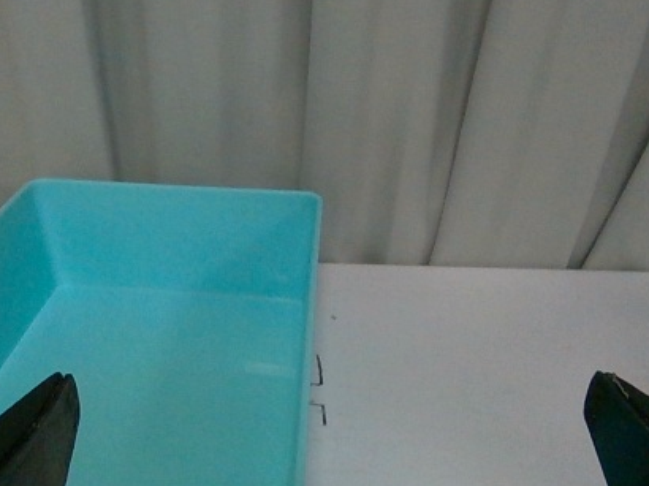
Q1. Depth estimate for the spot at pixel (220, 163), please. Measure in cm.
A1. About 54.0cm

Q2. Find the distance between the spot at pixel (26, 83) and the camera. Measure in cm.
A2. About 48.2cm

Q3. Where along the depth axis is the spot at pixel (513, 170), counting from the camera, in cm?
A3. About 54.8cm

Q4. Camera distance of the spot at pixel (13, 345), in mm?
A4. About 472mm

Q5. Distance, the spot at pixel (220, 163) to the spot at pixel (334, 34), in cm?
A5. About 14.5cm

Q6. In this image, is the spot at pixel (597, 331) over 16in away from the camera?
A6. Yes

